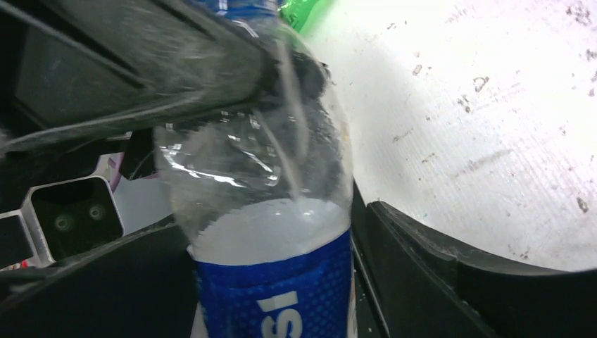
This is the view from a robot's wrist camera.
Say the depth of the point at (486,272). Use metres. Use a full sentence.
From the viewpoint of this photo, the point at (486,272) is 0.060 metres away.
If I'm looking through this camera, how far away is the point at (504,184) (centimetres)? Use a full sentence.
The range from the camera to the point at (504,184) is 25.0 centimetres.
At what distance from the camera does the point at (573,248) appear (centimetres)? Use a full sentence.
The point at (573,248) lies at roughly 22.1 centimetres from the camera.
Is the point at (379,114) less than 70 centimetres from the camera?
yes
